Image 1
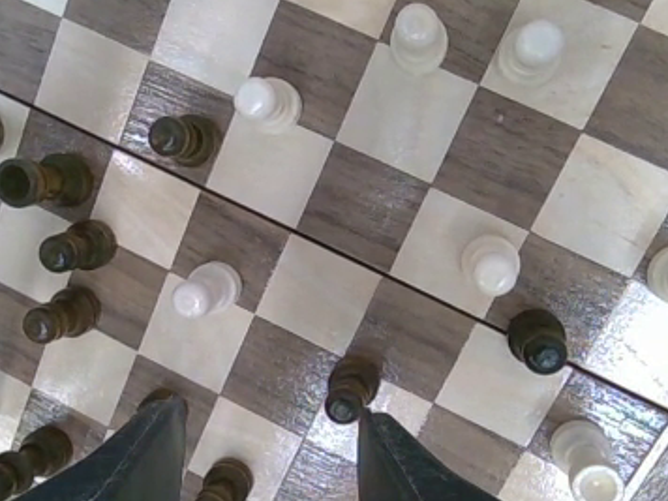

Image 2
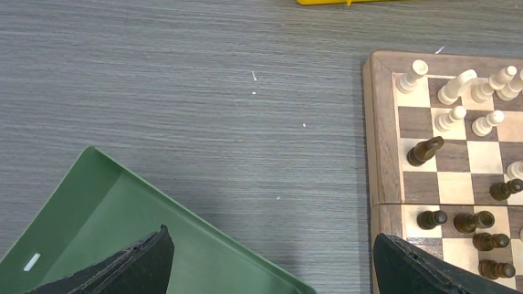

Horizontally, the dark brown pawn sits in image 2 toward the right.
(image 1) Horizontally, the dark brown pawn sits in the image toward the left.
